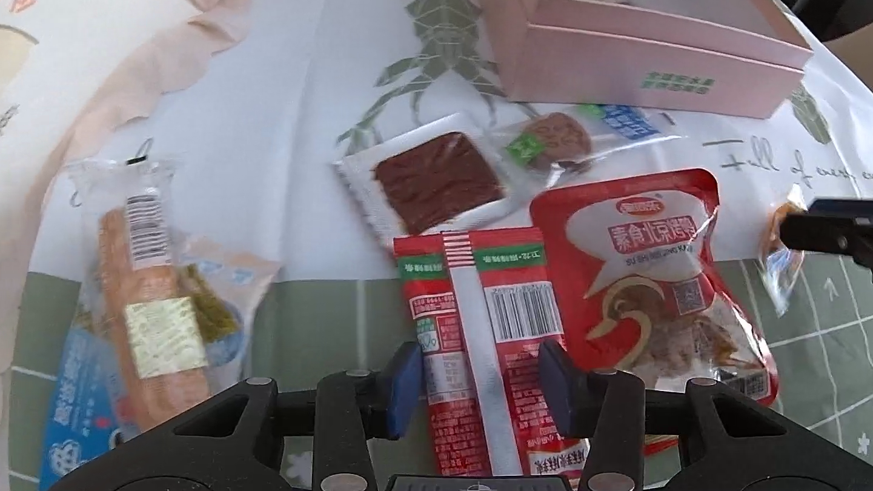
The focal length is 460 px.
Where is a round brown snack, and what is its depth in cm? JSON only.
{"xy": [564, 140], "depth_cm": 21.9}
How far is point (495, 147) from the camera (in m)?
0.22
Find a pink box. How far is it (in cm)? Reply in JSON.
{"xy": [709, 44], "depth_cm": 20.9}
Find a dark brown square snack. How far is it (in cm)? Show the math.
Position in the image: (440, 178)
Opposite edges: (389, 202), (485, 160)
Size in pixels = √((485 - 389)² + (202 - 160)²) = 105 px
Actual size ≈ 5.0 cm
Depth = focal length · actual size / size in pixels = 460 · 5.0 / 105 = 21.9 cm
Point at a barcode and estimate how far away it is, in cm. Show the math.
Position in the image: (521, 310)
Opposite edges: (490, 316), (556, 306)
Size in pixels = √((556 - 490)² + (316 - 306)²) = 67 px
Actual size ≈ 2.6 cm
Depth = focal length · actual size / size in pixels = 460 · 2.6 / 67 = 17.9 cm
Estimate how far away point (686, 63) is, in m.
0.22
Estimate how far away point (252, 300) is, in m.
0.16
